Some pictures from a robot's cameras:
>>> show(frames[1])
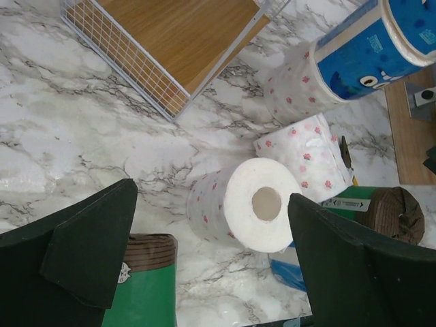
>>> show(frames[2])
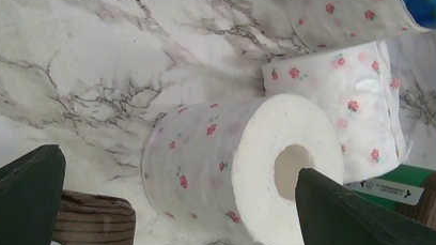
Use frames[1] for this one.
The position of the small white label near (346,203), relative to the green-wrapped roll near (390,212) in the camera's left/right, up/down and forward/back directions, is 4 cm to the left, 1 cm up and 5 cm forward.
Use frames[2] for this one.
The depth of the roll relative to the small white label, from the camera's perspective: closer.
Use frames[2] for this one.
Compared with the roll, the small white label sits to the right in the photo.
